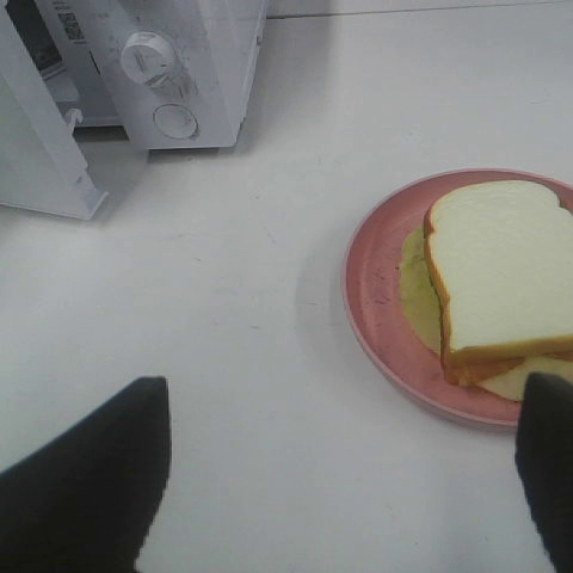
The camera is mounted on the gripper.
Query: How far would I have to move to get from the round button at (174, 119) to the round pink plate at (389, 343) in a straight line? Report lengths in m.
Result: 0.268 m
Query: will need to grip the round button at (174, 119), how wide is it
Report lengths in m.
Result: 0.035 m
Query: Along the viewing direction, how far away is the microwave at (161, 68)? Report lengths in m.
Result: 0.444 m
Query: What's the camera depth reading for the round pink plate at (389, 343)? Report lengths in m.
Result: 0.387 m
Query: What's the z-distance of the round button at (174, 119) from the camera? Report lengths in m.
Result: 0.501 m
